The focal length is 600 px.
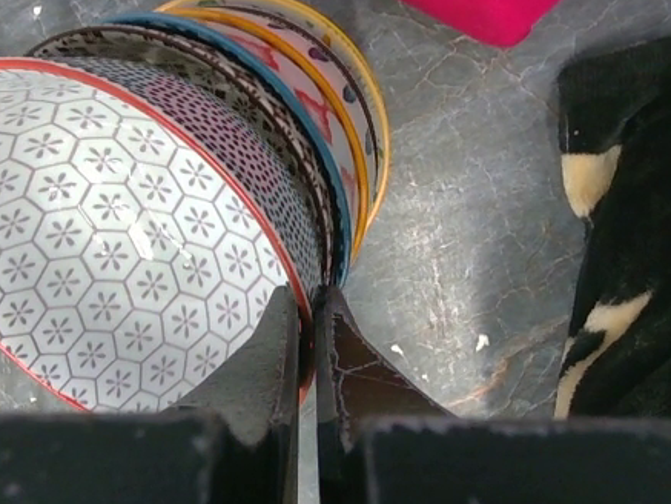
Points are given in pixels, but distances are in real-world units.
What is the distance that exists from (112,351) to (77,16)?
191 mm

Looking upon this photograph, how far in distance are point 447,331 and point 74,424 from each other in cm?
31.5

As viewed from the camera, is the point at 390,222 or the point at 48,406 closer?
the point at 390,222

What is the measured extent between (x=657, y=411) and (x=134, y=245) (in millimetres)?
186

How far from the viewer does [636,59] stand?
26.9 cm

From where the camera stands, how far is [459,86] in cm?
29.2

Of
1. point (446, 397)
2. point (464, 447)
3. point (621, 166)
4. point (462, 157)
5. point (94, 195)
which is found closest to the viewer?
point (464, 447)

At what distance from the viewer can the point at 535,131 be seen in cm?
29.8

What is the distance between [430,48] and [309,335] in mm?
216

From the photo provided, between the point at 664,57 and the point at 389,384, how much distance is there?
251 millimetres

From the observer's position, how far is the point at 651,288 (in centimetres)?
23.9

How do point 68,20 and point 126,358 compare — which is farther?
point 68,20

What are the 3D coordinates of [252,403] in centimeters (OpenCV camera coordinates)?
(-1.1, 2.0, 7.9)

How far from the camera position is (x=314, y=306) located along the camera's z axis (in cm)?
13.1

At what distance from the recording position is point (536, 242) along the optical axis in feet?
1.042

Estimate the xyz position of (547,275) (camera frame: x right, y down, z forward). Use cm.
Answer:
(11.3, 1.3, 32.4)

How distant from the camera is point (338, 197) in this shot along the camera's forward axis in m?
0.166

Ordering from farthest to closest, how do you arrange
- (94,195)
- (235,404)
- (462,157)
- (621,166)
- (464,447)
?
(462,157) → (621,166) → (94,195) → (235,404) → (464,447)

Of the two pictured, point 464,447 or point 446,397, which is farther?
point 446,397

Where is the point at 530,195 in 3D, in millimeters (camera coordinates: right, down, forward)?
(100, -29, 309)

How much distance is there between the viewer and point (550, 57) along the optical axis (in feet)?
0.937

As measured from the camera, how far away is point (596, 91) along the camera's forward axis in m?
0.274

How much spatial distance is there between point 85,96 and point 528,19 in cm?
18.3
